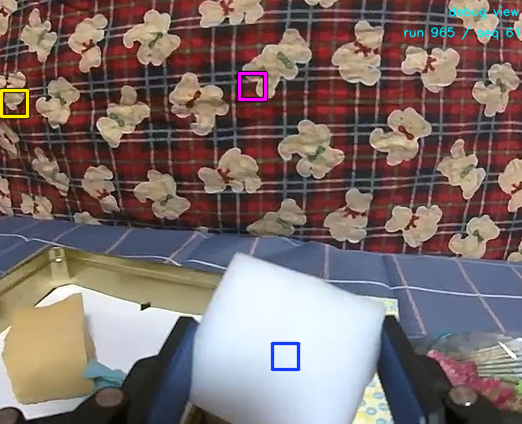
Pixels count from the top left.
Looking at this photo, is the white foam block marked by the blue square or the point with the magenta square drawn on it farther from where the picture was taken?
point with the magenta square drawn on it
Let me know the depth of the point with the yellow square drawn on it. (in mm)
450
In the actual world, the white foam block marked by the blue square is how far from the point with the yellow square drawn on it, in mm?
551
